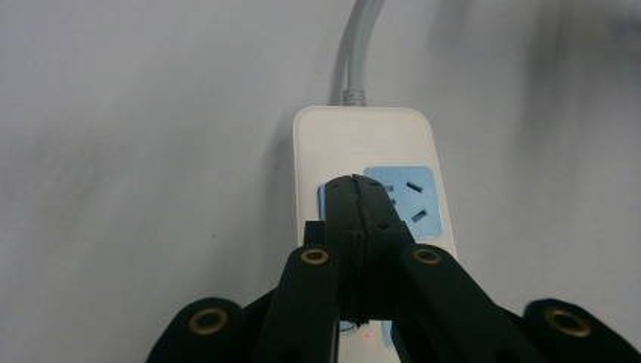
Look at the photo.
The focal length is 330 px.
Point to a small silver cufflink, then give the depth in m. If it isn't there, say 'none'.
none
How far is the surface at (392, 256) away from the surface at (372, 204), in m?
Approximately 0.015 metres.
